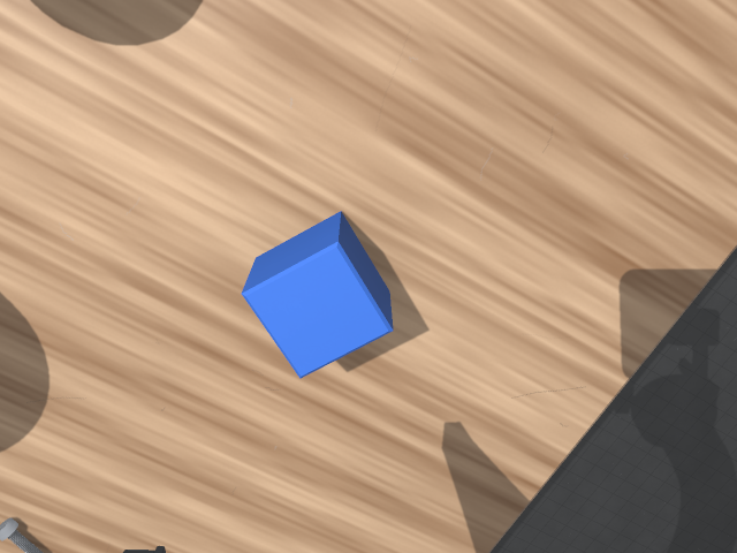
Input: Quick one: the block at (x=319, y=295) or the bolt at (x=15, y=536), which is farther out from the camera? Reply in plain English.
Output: It's the bolt.
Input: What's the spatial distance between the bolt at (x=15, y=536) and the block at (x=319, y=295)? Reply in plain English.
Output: They're about 6.4 in apart.
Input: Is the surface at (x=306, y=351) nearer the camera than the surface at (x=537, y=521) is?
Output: yep
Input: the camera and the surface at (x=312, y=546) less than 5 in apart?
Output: nope
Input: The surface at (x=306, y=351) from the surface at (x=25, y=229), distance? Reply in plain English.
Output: Around 3.9 in.
